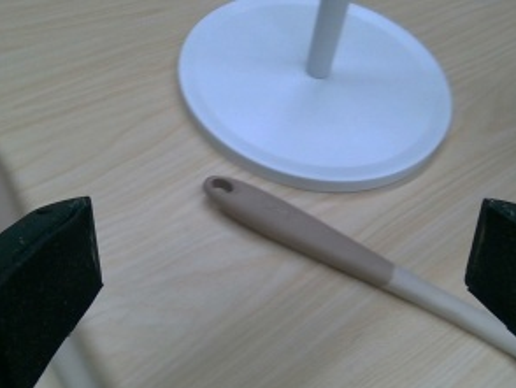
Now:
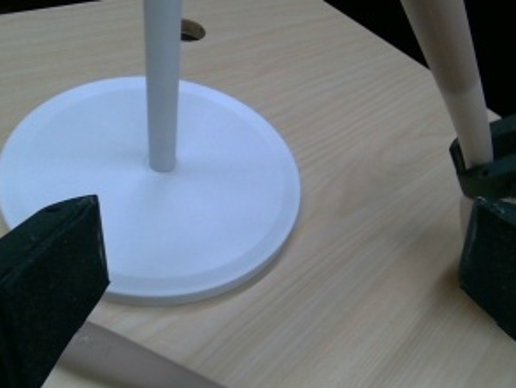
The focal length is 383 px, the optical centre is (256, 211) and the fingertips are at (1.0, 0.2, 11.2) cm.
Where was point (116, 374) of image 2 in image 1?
[295, 236]
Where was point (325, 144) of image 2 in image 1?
[473, 65]
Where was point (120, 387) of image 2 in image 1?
[296, 249]
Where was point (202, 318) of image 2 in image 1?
[359, 206]
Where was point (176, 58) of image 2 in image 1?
out of view
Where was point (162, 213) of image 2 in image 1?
[319, 113]
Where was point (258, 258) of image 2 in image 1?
[412, 160]
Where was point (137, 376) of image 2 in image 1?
[313, 239]
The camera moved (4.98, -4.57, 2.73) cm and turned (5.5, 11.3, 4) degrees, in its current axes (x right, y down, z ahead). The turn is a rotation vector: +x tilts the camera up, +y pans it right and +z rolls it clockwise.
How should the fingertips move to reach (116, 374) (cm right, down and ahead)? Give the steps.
Match in image 1: (295, 236)
Lens distortion: small
Without the rotation = (295, 236) rotated by (-5.5, -11.3, -4) degrees = (222, 273)
Parallax in x = 222 - 116 = 106 px
Pixels from centre = 222 - 256 = -34 px
Depth = (focal length × move right - pixels from centre × move ahead) / parallax = (383 × 4.98 - (-34) × 2.73) / 106 = (1907.34 - (-92.82)) / 106 = 2000.16 / 106 = 18.9 cm
Right of the camera ≈ -6.9 cm
Down from the camera ≈ 8.2 cm
From the fingertips = (right, down, depth) - fingertips = (-6.9, 8.2, 18.9) - (1.0, 0.2, 11.2) = (-7.9, 8.0, 7.7) cm
Would the fingertips close on that exact spot? no
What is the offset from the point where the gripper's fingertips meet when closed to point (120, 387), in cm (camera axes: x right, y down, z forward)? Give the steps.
Match in image 1: (296, 249)
Lens distortion: small
Without the rotation = (296, 249) rotated by (-5.5, -11.3, -4) degrees = (224, 286)
Parallax in x = 224 - 120 = 104 px
Pixels from centre = 224 - 256 = -32 px
Depth = (focal length × move right - pixels from centre × move ahead) / parallax = (383 × 4.98 - (-32) × 2.73) / 104 = (1907.34 - (-87.36)) / 104 = 1994.7 / 104 = 19.2 cm
Right of the camera = (x - centre x) × depth / focal length = (120 - 256) × 19.2 / 383 = -6.8 cm
Down from the camera = (y - centre y) × depth / focal length = (387 - 211) × 19.2 / 383 = 8.8 cm
From the fingertips = (right, down, depth) - fingertips = (-6.8, 8.8, 19.2) - (1.0, 0.2, 11.2) = (-7.8, 8.6, 8.0) cm
Would the fingertips close on that exact spot? no
